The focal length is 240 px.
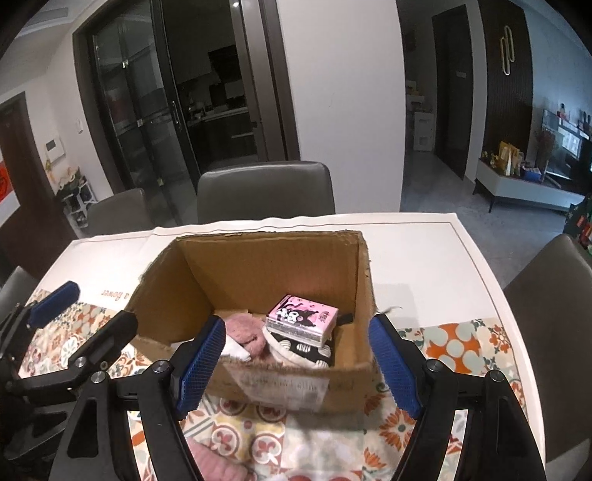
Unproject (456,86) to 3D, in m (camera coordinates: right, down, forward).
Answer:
(1.805, -1.782, 1.799)

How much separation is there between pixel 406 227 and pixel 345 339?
0.294m

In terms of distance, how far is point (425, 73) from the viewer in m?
2.325

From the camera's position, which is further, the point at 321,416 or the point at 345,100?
the point at 345,100

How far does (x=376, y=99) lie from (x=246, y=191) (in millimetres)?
898

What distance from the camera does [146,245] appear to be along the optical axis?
556mm

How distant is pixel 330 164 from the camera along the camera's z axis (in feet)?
4.155

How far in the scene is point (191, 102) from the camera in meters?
3.027

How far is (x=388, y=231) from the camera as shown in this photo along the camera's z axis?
46.4 cm

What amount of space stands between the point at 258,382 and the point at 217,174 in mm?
541

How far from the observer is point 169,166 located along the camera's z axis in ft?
4.898

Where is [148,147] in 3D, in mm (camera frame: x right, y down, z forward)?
(-1051, -680, 1363)

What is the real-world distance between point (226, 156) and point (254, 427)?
348.1cm

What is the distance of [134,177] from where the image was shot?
1543 millimetres

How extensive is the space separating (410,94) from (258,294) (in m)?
3.693

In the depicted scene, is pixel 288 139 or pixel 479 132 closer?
pixel 288 139

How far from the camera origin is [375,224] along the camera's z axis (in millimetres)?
485

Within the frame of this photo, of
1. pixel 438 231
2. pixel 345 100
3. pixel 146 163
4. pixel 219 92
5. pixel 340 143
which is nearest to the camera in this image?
pixel 438 231

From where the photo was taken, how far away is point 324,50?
2.851ft

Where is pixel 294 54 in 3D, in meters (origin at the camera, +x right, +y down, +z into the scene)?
(-0.009, -0.912, 0.900)

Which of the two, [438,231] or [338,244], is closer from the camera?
[338,244]

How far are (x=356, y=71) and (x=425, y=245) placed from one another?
982 millimetres

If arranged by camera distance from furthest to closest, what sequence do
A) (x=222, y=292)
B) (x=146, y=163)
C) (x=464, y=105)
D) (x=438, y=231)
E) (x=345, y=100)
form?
1. (x=464, y=105)
2. (x=146, y=163)
3. (x=345, y=100)
4. (x=438, y=231)
5. (x=222, y=292)
